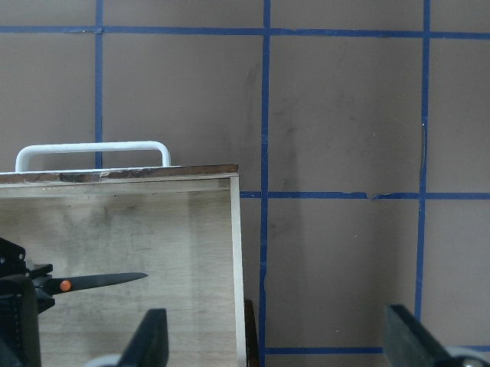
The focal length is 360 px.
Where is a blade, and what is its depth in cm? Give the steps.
Location: (57, 286)
Edges: (42, 288), (138, 272)
Apparent size = √((138 - 42)² + (288 - 272)²) = 97 px
Real size ≈ 9.7 cm
Distance = focal length · real size / apparent size = 360 · 9.7 / 97 = 36.0 cm
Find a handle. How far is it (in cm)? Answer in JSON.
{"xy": [31, 151], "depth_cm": 38.1}
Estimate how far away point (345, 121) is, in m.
0.523
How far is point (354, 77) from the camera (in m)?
0.518
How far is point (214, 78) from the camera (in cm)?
51.3
